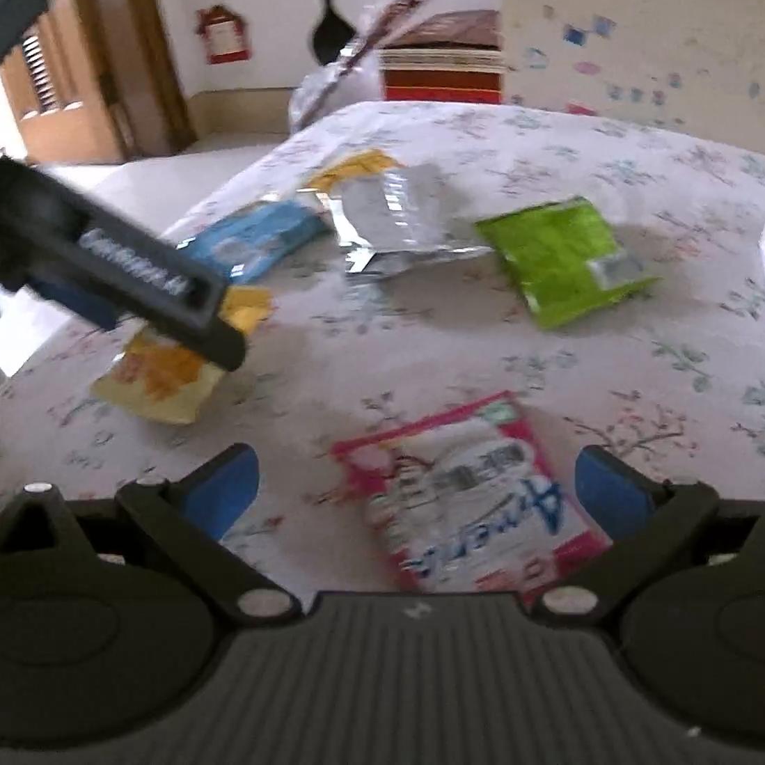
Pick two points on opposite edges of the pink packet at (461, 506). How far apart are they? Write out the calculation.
Real size: about 6.3 cm
Edge pixels: (381, 546), (548, 464)
Size in the image = sqrt((548 - 381)^2 + (546 - 464)^2) = 186 px
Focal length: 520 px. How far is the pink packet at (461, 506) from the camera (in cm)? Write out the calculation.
Depth = focal length * real size / size in the image = 520 * 6.3 / 186 = 17.6 cm
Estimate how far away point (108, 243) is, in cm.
12.5
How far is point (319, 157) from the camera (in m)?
0.399
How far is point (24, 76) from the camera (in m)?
1.140
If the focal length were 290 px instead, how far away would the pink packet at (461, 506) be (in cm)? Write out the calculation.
Depth = focal length * real size / size in the image = 290 * 6.3 / 186 = 9.8 cm
